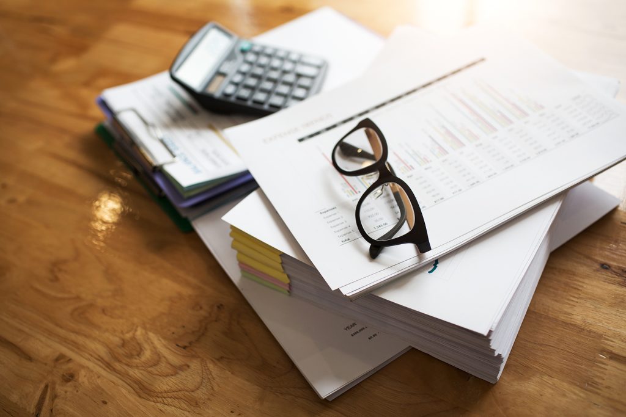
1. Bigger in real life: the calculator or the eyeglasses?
The calculator.
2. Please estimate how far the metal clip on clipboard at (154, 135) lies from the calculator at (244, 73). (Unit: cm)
About 14.4 cm.
